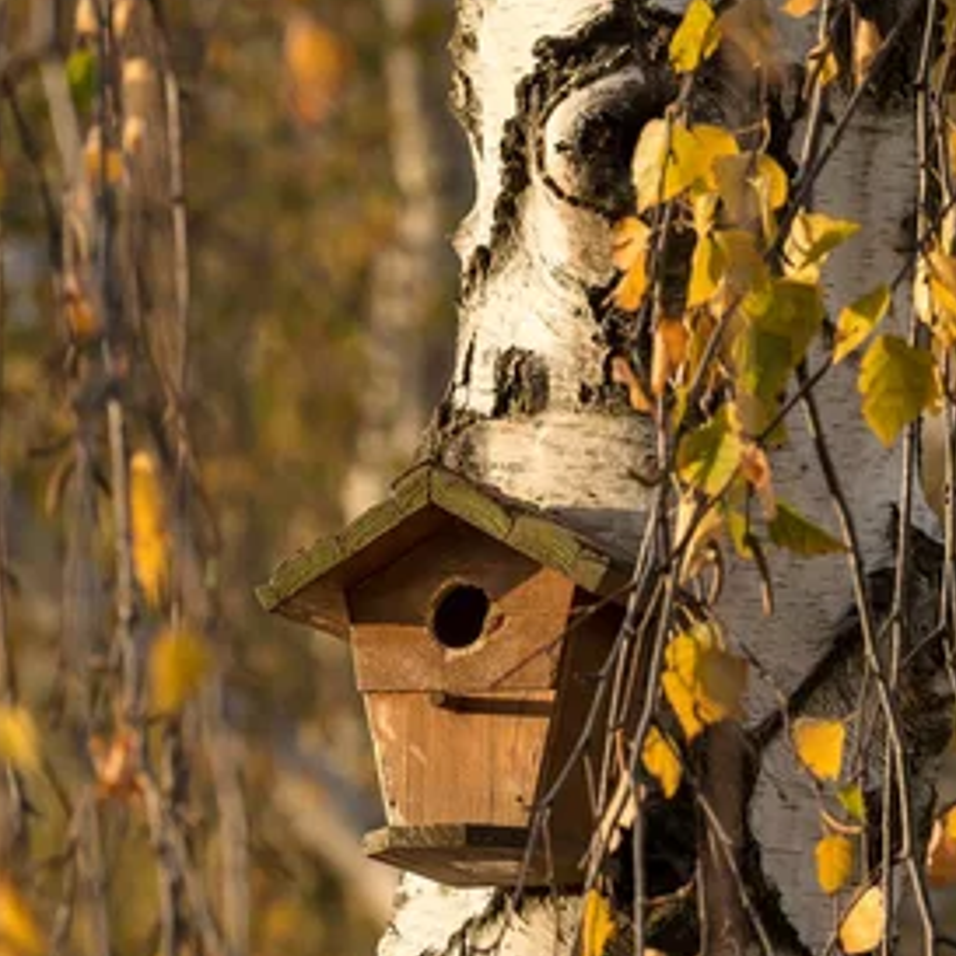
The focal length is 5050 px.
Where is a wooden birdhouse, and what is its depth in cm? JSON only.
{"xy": [470, 674], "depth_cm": 262.3}
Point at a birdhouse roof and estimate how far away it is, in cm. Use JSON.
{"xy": [411, 530], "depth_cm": 260.3}
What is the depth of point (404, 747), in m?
2.668
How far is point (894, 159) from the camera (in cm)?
254.8
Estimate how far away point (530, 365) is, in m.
2.561
